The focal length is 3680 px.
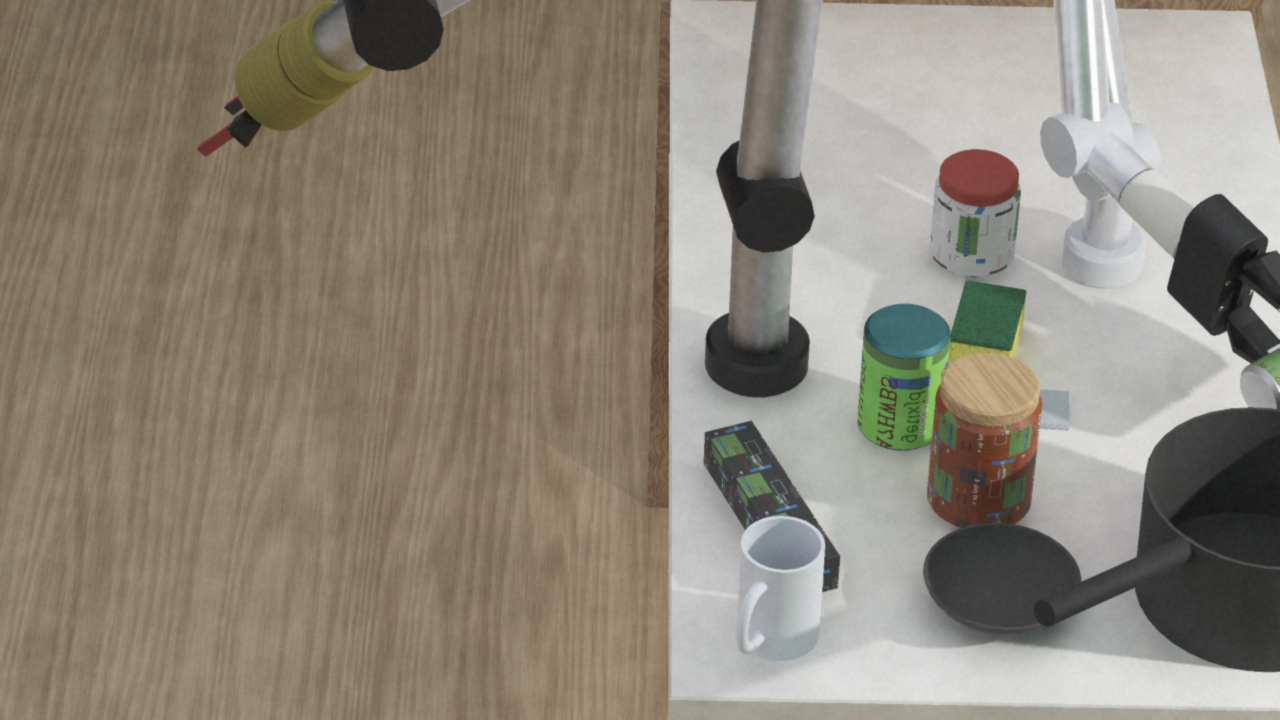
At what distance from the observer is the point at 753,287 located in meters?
3.177

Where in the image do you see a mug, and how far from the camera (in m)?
(780, 588), 2.926 m

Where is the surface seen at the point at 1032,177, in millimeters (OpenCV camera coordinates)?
(372, -173, 3494)

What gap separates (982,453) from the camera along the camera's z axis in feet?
9.974

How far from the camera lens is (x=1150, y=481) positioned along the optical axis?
9.908 feet

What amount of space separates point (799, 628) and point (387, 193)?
5.750ft

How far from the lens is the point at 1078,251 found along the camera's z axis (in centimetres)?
335.1

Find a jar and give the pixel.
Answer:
(984, 440)

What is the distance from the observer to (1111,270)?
3.345 metres

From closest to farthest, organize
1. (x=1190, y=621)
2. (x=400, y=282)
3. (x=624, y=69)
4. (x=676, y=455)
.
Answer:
(x=1190, y=621)
(x=676, y=455)
(x=400, y=282)
(x=624, y=69)

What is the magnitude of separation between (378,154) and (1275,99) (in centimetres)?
116.9

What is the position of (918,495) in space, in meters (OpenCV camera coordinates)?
(0.237, 0.115, 3.136)

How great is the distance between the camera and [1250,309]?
3.195 metres

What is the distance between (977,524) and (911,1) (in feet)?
2.697

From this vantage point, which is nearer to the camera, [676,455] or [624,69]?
[676,455]

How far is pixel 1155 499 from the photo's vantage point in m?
3.055

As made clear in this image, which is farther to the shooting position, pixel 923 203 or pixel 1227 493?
pixel 923 203

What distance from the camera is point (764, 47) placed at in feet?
9.934

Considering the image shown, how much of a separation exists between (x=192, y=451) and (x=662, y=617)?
1.964 feet
